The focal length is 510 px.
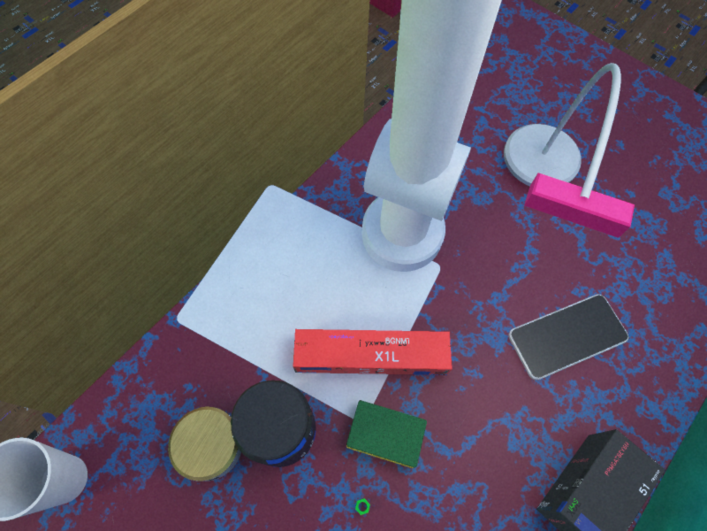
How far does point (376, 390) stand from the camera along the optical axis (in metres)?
0.676

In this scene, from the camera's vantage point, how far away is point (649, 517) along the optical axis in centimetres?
69.5

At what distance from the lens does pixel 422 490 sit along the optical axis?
0.629 metres

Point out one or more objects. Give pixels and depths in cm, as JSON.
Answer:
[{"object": "jar", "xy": [273, 424], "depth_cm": 54.5}, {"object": "sponge", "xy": [386, 434], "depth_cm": 62.7}, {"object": "box", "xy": [372, 351], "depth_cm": 65.9}]

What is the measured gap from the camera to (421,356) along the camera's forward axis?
657mm

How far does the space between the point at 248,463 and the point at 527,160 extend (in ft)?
1.973

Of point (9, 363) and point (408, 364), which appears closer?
point (408, 364)

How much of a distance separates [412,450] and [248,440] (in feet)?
0.668

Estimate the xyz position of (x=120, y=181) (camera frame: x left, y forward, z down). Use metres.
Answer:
(0.447, 0.979, -0.160)

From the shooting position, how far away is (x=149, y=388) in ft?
2.205

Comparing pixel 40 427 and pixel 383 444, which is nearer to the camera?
pixel 383 444

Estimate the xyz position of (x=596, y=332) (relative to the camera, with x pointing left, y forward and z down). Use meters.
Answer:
(-0.336, 0.705, 0.092)

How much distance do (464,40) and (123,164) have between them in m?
0.784

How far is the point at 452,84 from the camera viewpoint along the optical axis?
40.8cm

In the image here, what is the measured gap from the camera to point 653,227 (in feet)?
2.562

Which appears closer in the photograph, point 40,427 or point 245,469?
point 245,469

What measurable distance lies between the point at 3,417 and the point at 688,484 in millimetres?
1748

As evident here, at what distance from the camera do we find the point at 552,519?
0.597m
